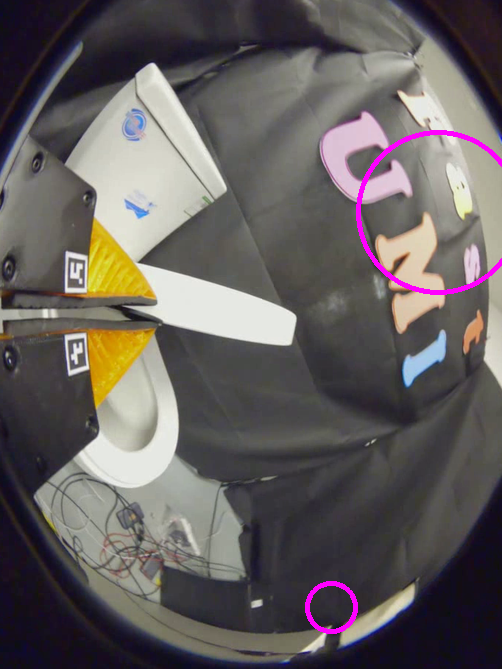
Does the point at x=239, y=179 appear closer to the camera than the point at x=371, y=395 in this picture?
Yes.
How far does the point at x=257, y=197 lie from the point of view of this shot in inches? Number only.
23.5
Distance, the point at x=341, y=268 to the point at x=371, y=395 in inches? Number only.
19.7
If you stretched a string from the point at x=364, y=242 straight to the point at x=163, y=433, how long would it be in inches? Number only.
29.7
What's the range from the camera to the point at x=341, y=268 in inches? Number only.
25.2
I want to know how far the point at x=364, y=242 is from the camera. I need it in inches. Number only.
23.7
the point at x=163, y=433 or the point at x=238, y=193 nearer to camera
point at x=163, y=433
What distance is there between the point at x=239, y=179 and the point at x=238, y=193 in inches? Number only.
1.7
